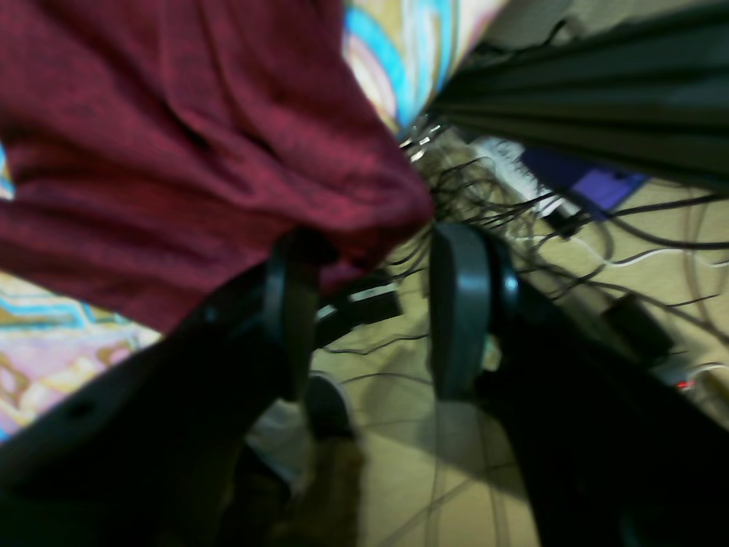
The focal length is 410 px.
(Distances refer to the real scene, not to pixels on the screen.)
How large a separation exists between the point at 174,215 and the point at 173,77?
3.4 cm

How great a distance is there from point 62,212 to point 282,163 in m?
0.060

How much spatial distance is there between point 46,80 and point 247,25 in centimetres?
4.8

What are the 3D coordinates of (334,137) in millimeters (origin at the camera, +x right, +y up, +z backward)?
(-7, 32, -99)

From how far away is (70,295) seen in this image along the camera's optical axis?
0.119 metres

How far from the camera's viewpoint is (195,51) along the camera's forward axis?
0.100 meters

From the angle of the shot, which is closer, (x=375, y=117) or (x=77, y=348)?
(x=375, y=117)

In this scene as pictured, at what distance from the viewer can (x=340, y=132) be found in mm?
99

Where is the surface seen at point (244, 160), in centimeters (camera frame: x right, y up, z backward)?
(-3.0, 2.8, -10.6)

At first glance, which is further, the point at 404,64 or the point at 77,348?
the point at 77,348

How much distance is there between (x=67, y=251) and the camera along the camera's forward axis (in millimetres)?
111

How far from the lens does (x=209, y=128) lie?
0.104 metres

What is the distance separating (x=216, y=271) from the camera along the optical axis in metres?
0.112

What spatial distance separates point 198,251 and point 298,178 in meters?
0.035

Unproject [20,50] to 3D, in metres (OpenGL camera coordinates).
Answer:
(-0.078, 0.050, -0.097)

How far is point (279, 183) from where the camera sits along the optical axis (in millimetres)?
104

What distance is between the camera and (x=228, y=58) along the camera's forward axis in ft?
0.325

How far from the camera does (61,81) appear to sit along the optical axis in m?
0.099

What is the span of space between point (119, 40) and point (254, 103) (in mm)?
34

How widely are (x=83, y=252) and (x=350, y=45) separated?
0.283 ft
